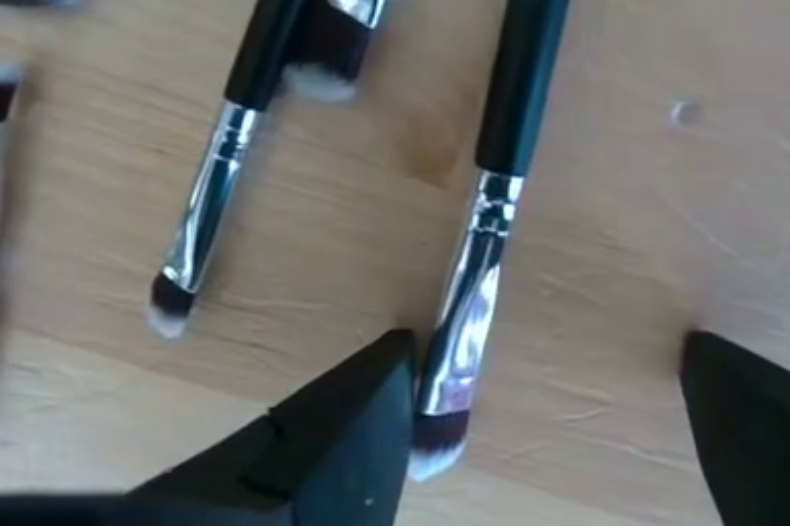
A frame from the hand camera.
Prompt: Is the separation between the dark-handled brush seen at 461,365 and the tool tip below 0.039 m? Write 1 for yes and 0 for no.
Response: 1

